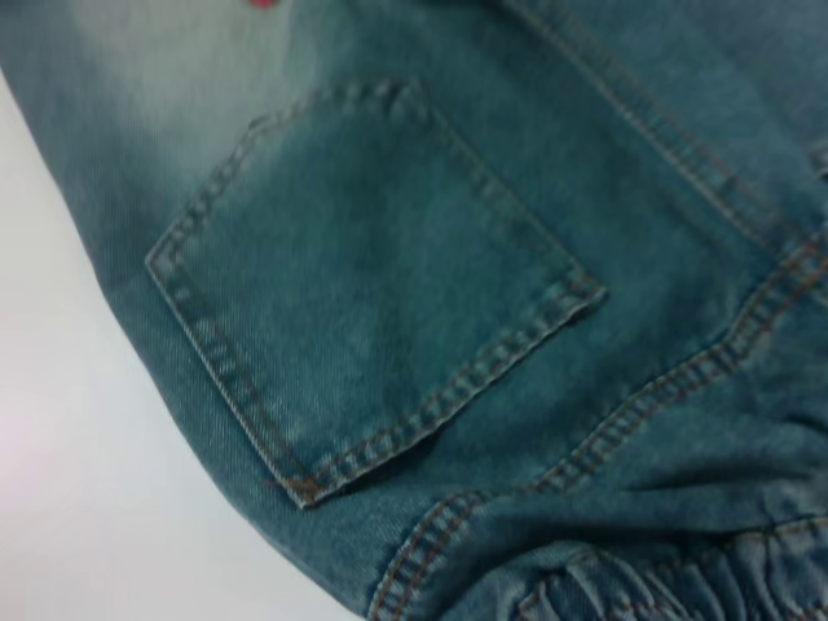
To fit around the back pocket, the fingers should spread 0.116 meters.
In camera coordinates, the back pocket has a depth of 0.263 meters.
